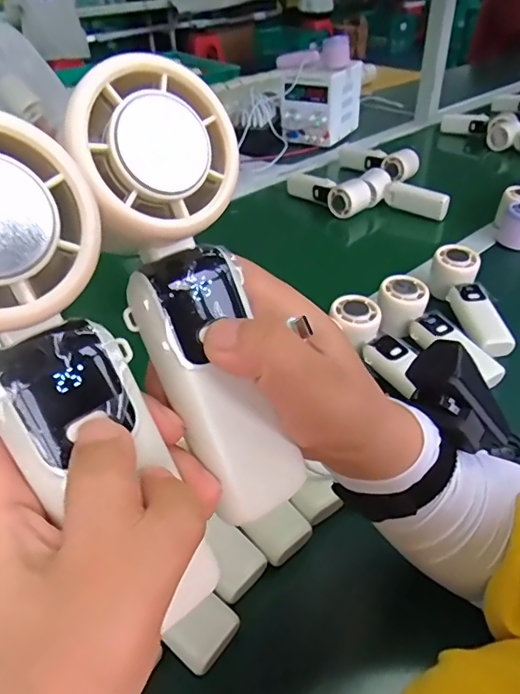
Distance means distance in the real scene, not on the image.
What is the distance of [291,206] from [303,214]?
5.4cm

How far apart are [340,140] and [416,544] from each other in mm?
1045

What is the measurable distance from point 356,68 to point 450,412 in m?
1.105

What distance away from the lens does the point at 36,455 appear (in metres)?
0.142

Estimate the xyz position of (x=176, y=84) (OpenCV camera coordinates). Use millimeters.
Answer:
(-26, -83, 155)

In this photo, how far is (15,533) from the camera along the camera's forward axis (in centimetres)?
13.7

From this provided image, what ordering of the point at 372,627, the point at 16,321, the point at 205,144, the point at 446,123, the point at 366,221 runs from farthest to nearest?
the point at 446,123
the point at 366,221
the point at 372,627
the point at 205,144
the point at 16,321

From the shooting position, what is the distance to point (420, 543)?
0.282m

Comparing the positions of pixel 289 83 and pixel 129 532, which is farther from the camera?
pixel 289 83

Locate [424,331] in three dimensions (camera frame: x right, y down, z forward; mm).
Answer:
(179, -17, 536)

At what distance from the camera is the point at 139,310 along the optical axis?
0.572ft

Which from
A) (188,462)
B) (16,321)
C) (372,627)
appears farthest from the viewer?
(372,627)

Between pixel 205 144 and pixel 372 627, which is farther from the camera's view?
pixel 372 627

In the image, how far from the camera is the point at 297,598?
17.20 inches

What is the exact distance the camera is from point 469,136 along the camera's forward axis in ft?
3.867

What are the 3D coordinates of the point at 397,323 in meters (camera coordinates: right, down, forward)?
(0.160, -0.027, 0.570)

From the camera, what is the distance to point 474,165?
112.5 cm

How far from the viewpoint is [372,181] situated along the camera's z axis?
85.0 cm

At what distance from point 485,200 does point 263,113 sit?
568mm

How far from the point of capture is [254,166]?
3.335 feet

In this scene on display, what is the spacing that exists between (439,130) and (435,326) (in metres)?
0.849

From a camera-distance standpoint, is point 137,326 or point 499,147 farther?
point 499,147

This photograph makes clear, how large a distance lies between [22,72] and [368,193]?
2.296ft
